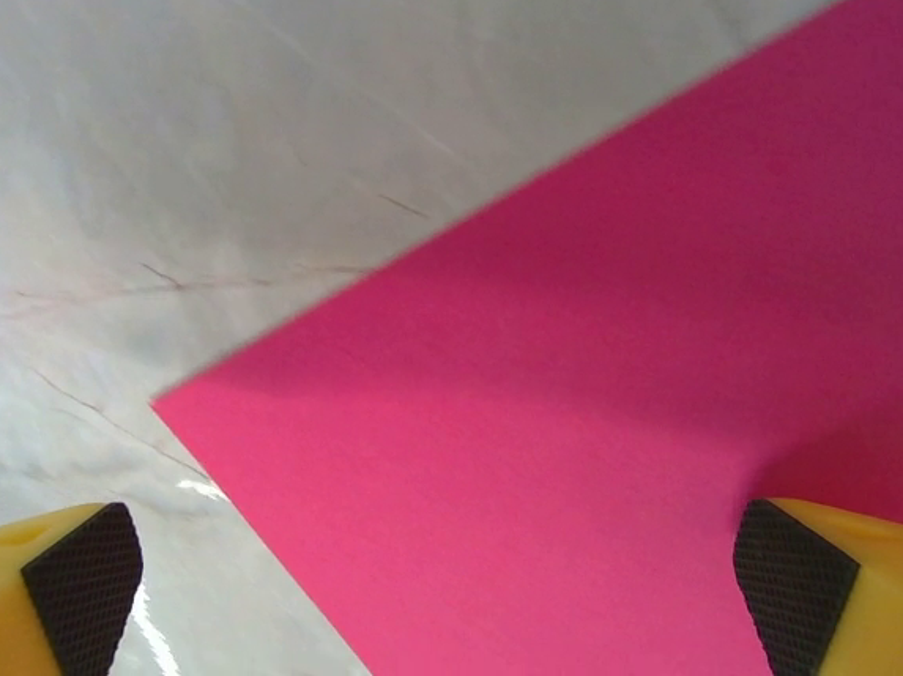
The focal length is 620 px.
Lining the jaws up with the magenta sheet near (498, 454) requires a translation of 0.4 inches right and 0.1 inches up.
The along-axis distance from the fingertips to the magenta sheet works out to 0.5 inches.
